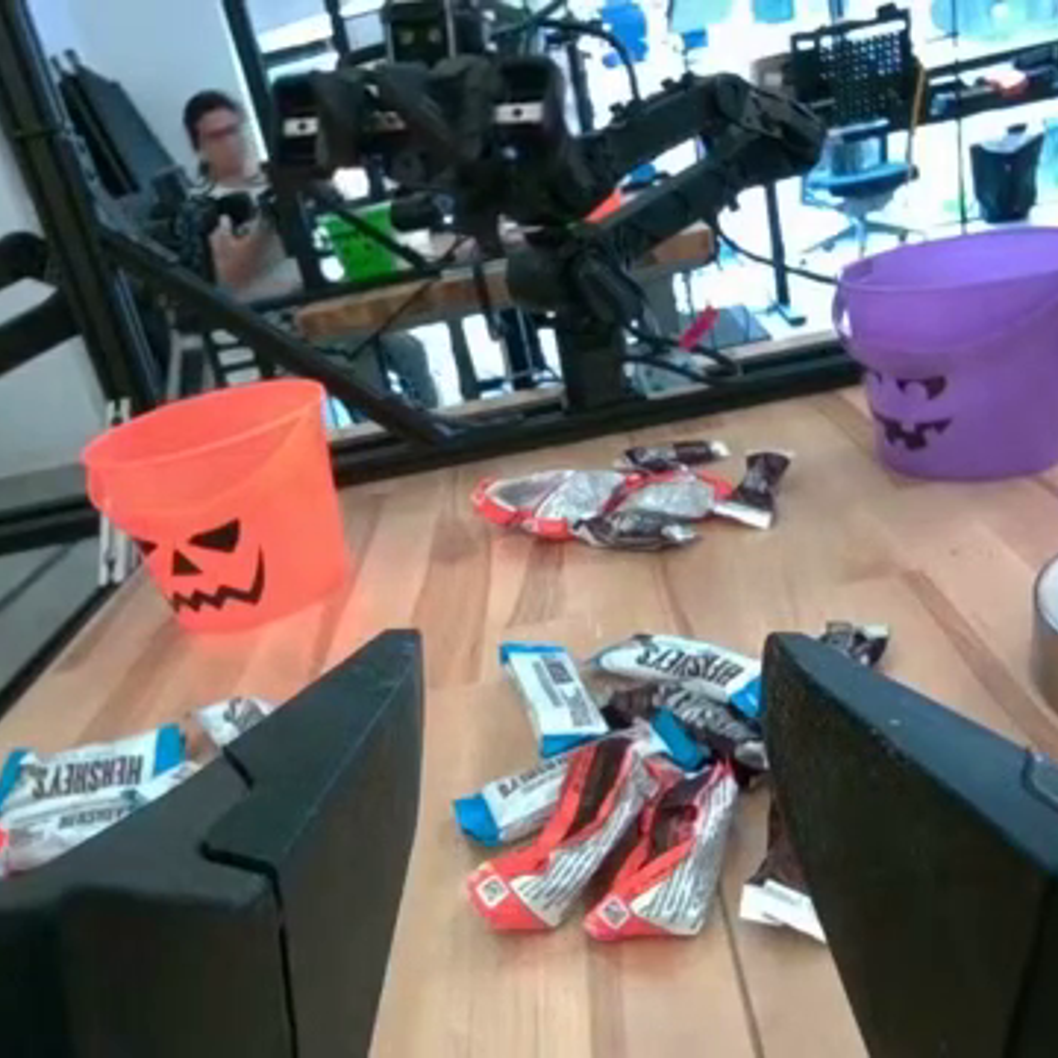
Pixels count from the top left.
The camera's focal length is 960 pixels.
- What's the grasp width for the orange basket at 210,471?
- 4.7 inches
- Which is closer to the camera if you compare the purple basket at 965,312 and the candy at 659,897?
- the candy
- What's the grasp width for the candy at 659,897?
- 1.1 inches
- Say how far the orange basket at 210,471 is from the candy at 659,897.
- 13.5 inches
